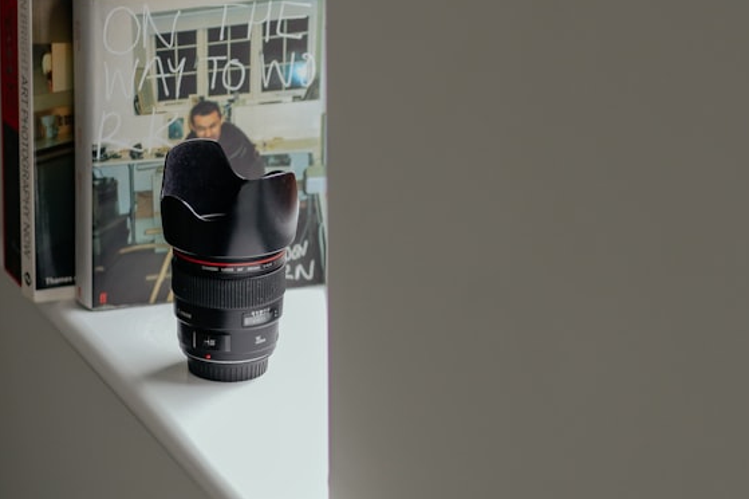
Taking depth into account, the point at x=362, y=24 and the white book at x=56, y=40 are 0.4 metres apart.
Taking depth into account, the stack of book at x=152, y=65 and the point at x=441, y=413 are 0.5 metres apart.
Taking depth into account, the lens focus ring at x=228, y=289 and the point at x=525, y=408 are 0.4 metres apart.
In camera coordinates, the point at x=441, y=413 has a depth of 1.2 metres.
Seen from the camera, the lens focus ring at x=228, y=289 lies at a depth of 1.5 metres.
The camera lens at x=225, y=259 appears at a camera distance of 1.5 metres.
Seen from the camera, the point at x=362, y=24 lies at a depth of 1.2 metres.
